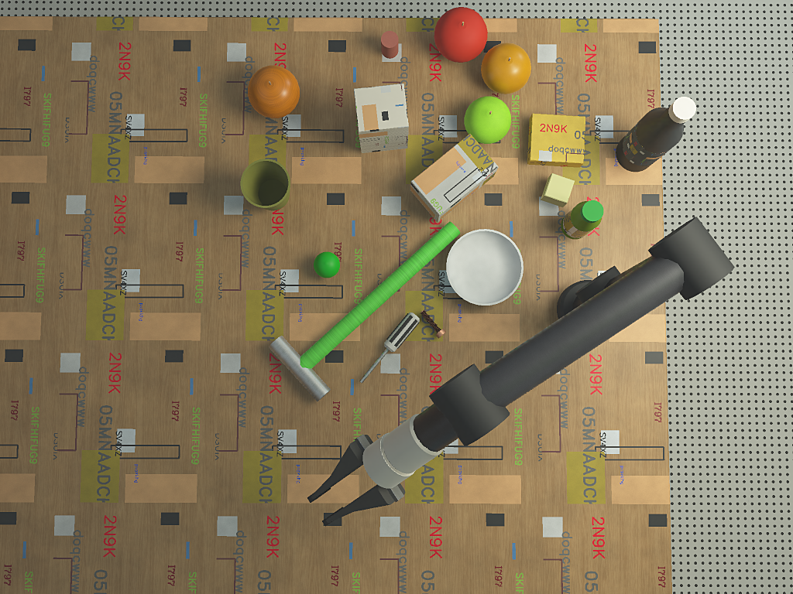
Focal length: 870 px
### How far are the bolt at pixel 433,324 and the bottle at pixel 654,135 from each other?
About 0.42 m.

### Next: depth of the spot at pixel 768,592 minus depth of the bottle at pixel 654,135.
Depth difference is 0.73 m.

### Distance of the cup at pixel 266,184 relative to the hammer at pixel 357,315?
It's about 0.25 m.

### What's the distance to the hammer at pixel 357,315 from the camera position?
The depth is 1.30 m.

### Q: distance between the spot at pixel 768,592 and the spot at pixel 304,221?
I get 1.36 m.

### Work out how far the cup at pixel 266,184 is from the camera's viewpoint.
Roughly 1.34 m from the viewpoint.

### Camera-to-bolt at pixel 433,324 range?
It's roughly 1.32 m from the lens.

